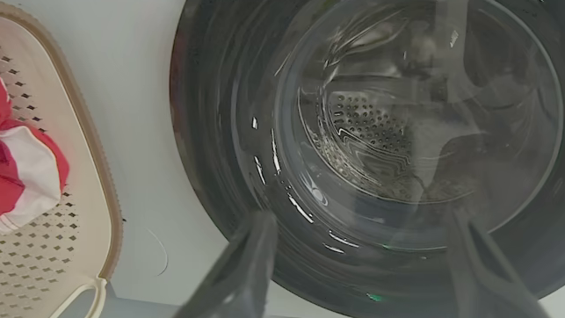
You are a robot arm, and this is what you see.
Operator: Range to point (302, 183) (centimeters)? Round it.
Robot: 53 centimeters
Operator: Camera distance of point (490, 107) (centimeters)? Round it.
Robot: 43 centimeters
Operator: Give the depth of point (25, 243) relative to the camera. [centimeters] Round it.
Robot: 56 centimeters
